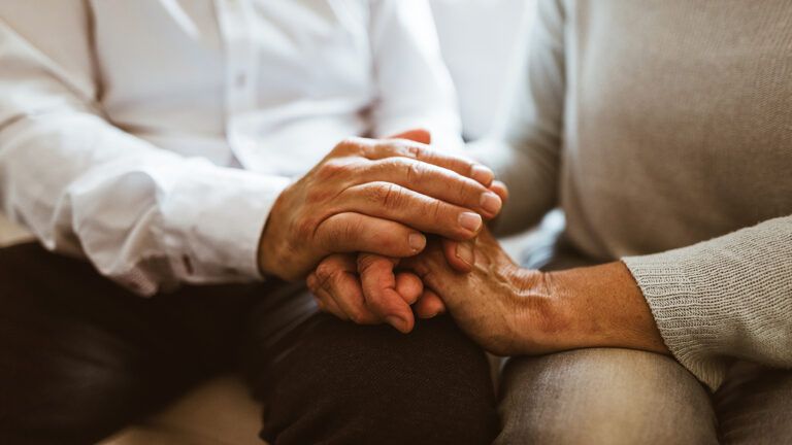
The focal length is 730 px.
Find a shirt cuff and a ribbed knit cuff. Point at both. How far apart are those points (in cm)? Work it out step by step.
Shirt cuff: at (218, 223), depth ≈ 52.9 cm
Ribbed knit cuff: at (682, 313), depth ≈ 43.8 cm
Difference in the image plane ≈ 30.4 cm
Depth difference = 52.9 − 43.8 = 9.1 cm
Total distance = √(difference in the image plane² + depth difference²) = √(30.4² + 9.1²) = 31.7 cm
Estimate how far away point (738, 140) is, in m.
0.497
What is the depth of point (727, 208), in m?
0.520
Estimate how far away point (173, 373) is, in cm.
57.0
